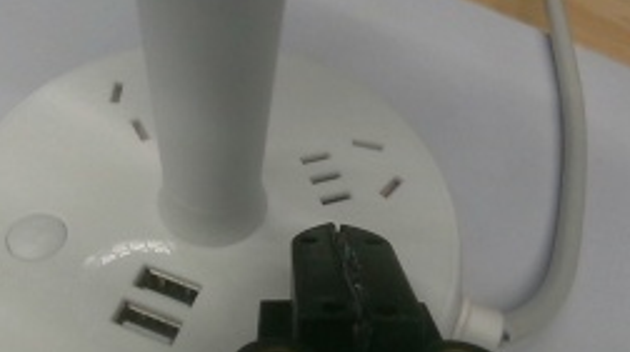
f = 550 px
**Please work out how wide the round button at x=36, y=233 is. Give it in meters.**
The round button at x=36, y=233: about 0.013m.

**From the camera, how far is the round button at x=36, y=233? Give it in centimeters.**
About 11.6cm.

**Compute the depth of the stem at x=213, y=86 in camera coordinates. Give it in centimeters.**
Its depth is about 8.5cm.

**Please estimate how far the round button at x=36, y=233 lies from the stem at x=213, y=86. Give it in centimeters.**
Roughly 5.6cm.

